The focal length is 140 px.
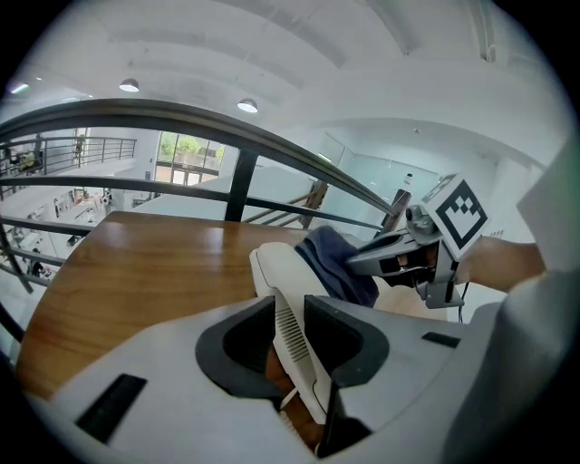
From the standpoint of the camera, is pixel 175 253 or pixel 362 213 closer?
pixel 175 253

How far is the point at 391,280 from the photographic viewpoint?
15.6 centimetres

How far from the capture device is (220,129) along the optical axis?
0.295 meters

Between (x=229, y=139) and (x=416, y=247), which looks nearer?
(x=416, y=247)

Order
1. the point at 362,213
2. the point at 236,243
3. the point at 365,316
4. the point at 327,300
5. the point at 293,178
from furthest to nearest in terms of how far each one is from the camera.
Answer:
the point at 362,213 → the point at 293,178 → the point at 236,243 → the point at 327,300 → the point at 365,316

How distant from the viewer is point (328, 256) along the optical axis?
0.167m

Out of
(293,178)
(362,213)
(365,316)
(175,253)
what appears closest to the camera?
(365,316)

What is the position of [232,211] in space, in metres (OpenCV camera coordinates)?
(-0.214, -0.076, 0.466)

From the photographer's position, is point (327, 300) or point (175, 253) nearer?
point (327, 300)

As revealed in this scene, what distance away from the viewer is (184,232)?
273 millimetres

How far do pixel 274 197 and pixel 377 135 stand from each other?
4.608m

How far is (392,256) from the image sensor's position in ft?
0.450

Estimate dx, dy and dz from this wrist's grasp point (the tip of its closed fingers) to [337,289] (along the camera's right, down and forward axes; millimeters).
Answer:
(44, 12, 36)

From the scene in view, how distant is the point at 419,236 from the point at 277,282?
0.580 feet

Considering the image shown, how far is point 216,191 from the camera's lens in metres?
0.410

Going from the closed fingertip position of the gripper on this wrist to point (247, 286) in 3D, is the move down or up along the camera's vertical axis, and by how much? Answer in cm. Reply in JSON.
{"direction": "down", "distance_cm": 4.0}

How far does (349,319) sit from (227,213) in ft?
1.604

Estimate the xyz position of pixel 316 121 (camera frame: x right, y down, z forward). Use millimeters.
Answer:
(763, -3433, 3531)

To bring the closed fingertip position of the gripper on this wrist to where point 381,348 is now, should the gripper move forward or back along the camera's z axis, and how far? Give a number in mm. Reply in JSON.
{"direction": "back", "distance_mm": 69}

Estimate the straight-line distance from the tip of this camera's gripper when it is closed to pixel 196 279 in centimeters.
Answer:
18.4

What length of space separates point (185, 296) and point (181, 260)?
0.080 metres

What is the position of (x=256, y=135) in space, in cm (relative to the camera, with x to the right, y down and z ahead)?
(-10.7, -28.9, 35.0)

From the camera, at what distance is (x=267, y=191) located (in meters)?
2.346

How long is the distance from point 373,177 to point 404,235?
18.137ft

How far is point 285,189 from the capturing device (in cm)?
253.4

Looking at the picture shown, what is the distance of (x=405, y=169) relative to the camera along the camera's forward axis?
355.5 cm

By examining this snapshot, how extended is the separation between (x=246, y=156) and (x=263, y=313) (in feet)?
1.476
